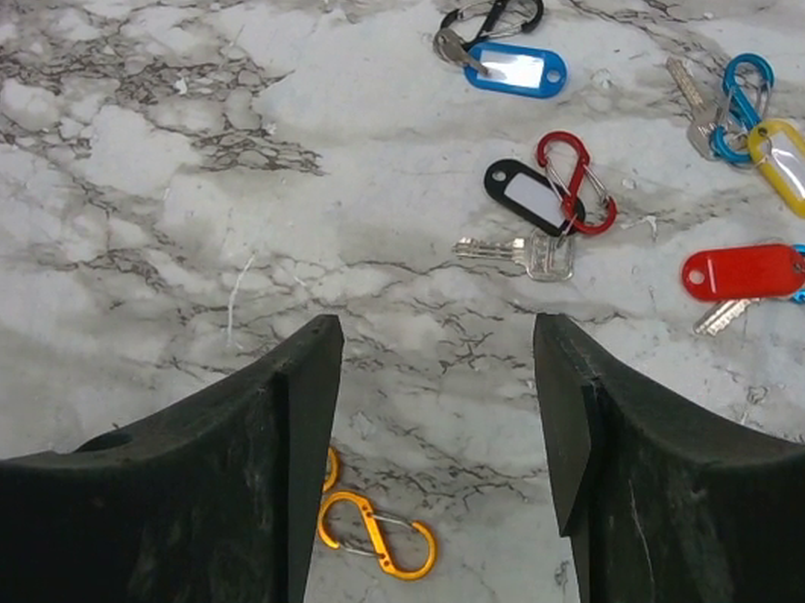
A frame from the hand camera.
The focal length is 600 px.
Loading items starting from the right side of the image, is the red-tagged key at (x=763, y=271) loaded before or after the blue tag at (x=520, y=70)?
before

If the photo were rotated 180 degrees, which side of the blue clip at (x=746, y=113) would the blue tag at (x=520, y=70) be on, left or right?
right

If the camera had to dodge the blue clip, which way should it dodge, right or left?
left

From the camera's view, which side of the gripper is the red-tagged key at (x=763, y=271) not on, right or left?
left

